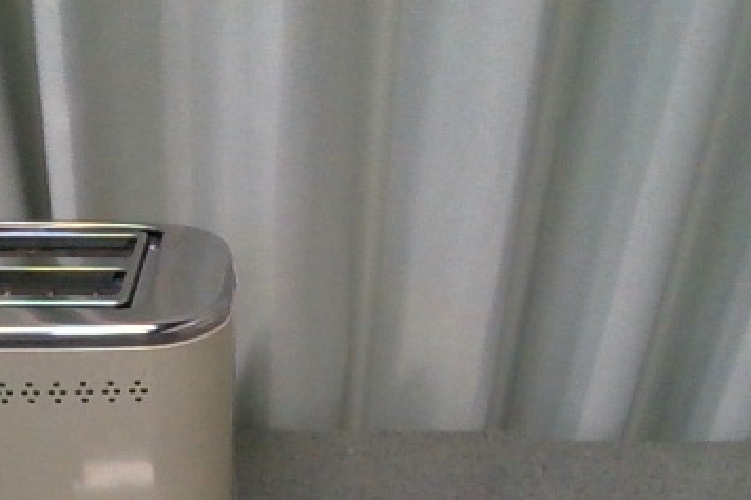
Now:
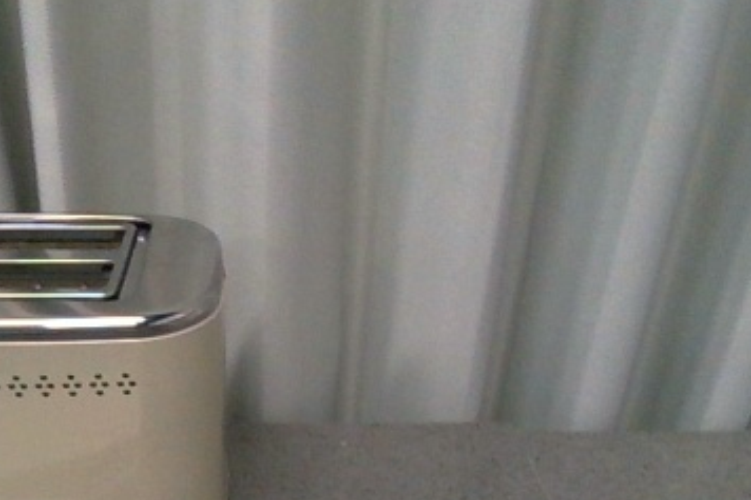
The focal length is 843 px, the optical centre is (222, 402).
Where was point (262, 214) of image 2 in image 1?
[272, 222]
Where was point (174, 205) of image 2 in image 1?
[184, 213]
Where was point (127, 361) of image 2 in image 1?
[139, 369]
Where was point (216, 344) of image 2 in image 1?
[226, 352]
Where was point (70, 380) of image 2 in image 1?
[83, 387]
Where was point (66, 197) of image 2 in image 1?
[78, 204]
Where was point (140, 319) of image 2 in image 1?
[151, 327]
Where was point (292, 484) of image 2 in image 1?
[299, 491]
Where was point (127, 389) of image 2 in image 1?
[139, 396]
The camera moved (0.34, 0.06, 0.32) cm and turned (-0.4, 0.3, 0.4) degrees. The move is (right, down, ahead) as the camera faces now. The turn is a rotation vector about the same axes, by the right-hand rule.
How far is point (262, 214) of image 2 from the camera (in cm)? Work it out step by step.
Same point in image 1: (272, 222)
Lens distortion: small
Corrected for the turn = (272, 222) rotated by (0.4, -0.3, -0.4) degrees = (266, 216)
Disparity in x = 266 - 262 = 4 px, too small to triangulate
Estimated depth ≈ 58.3 cm
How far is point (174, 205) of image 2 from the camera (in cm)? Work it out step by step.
Same point in image 1: (184, 213)
Lens distortion: small
Corrected for the turn = (184, 213) rotated by (0.4, -0.3, -0.4) degrees = (178, 207)
Disparity in x = 178 - 174 = 4 px, too small to triangulate
Estimated depth ≈ 62.8 cm
